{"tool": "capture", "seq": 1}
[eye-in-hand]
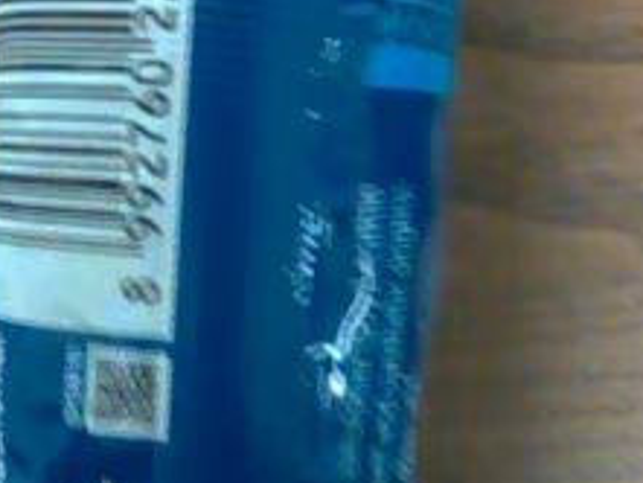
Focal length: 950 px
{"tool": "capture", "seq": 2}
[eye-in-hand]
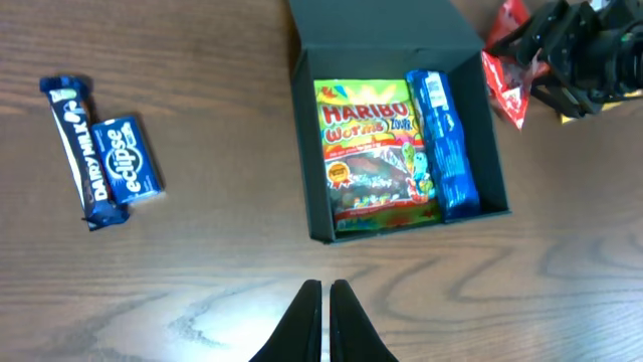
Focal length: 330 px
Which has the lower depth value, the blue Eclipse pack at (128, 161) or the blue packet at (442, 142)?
The blue Eclipse pack.
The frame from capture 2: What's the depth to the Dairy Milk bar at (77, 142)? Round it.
29 cm.
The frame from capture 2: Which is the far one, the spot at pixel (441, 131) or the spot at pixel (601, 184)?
The spot at pixel (601, 184).
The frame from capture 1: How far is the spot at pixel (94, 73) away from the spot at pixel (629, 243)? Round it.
7 cm.
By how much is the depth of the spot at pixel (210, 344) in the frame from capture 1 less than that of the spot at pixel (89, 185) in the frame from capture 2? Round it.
23 cm.
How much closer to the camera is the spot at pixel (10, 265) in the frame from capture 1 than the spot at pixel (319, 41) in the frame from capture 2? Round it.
24 cm.
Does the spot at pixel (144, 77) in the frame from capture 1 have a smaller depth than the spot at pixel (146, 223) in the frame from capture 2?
Yes.
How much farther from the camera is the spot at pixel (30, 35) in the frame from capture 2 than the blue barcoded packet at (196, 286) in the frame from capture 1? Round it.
25 cm.
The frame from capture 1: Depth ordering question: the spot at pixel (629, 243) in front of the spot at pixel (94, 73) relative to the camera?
No.
